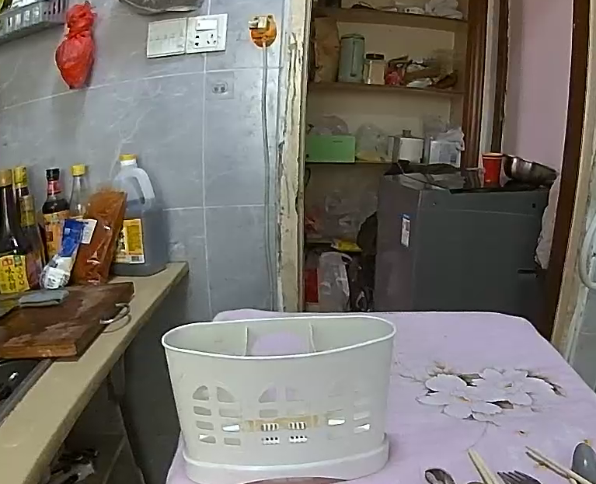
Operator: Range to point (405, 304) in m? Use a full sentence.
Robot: Looking through the camera, point (405, 304) is about 1.53 metres away.
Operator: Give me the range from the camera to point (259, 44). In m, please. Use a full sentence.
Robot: From the lens, point (259, 44) is about 0.96 metres away.
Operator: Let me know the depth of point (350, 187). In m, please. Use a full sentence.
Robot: Measured from the camera, point (350, 187) is 2.26 metres away.
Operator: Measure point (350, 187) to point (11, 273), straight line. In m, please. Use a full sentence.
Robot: The 3D distance between point (350, 187) and point (11, 273) comes to 1.66 metres.
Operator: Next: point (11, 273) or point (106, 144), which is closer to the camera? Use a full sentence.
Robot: Of point (11, 273) and point (106, 144), nearest the camera position is point (11, 273).
